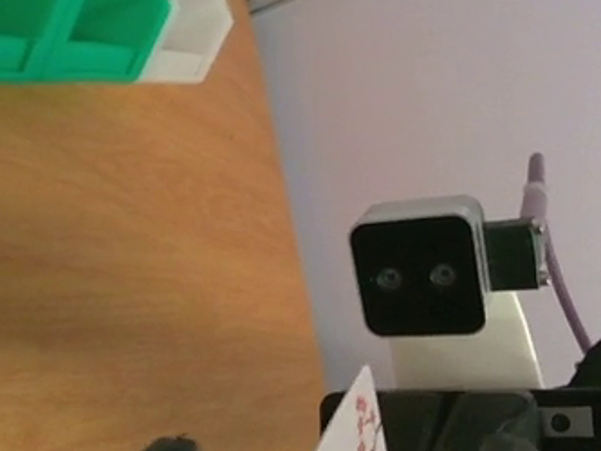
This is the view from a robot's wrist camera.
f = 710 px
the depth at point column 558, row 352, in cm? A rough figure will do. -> 75 cm
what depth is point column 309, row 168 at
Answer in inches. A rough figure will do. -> 35 in
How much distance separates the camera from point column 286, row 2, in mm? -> 967 mm
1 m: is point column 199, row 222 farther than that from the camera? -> no
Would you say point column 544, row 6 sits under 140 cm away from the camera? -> yes
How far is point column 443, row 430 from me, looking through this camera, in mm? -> 197 mm
